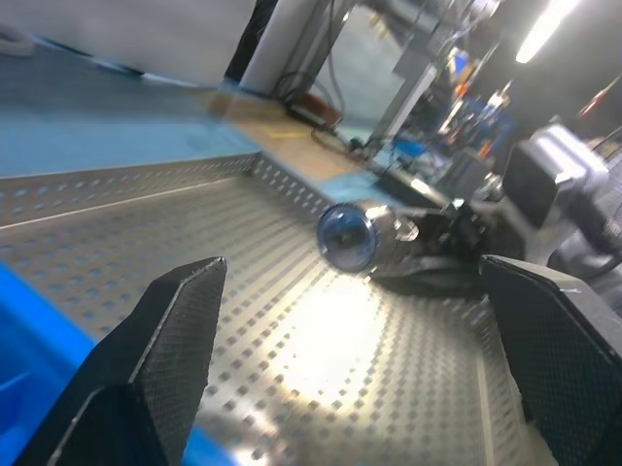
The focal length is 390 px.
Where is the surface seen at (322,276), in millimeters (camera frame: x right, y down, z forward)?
(14, 46, 426)

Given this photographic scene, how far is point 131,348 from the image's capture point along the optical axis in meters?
0.062

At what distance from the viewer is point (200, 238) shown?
1.197 feet

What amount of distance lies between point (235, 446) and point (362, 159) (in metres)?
0.958

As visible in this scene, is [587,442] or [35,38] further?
[35,38]

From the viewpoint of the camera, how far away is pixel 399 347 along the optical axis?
1.240 feet

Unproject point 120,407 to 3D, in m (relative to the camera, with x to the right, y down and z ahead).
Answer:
(-0.029, 0.026, 0.057)

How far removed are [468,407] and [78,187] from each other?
385 mm

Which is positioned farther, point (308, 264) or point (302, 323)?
point (308, 264)

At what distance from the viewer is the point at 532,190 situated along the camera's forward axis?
0.212 m

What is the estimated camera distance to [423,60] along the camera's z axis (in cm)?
100.3

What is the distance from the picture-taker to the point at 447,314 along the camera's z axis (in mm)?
490

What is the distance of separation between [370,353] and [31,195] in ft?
0.975

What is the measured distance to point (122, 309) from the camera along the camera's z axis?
25.0cm

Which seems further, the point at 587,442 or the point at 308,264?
the point at 308,264

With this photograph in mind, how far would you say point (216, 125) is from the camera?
68.2 cm

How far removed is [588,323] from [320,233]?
0.159 metres
